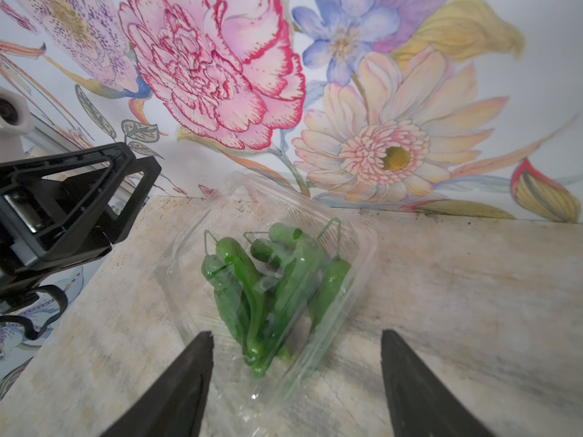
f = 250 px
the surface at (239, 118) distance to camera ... 0.210 metres
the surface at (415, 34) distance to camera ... 0.108 metres
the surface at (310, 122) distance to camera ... 0.178 metres
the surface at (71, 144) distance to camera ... 0.442 metres
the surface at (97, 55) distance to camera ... 0.223 metres
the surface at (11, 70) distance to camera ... 0.320 metres
